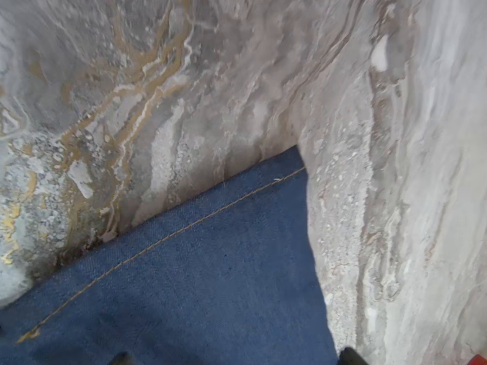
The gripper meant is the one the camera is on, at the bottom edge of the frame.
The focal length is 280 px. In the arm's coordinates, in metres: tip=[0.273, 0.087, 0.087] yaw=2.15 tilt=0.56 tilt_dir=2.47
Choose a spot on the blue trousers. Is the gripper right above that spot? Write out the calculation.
Blue trousers: at (197, 293)
Spot straight below the gripper: (171, 269)
Error right in the picture ≈ 0.015 m
Error up in the picture ≈ -0.022 m
Picture right, in the arm's axes = (cos(yaw), sin(yaw)) = (cos(2.15), sin(2.15)) = (-0.547, 0.837)
Picture up, in the arm's axes = (-sin(yaw), cos(yaw)) = (-0.837, -0.547)
Move = error right * picture right + error up * picture up = 0.015 * (-0.547, 0.837) + (-0.022) * (-0.837, -0.547) = (0.010, 0.025) m
Target = tip + move = (0.273, 0.087) + (0.010, 0.025) = (0.283, 0.112) m
Distance to move = sqrt(0.010^2 + 0.025^2) = 0.027 m
Lined up (within 0.02 m)? 0.027 >= 0.02, so no
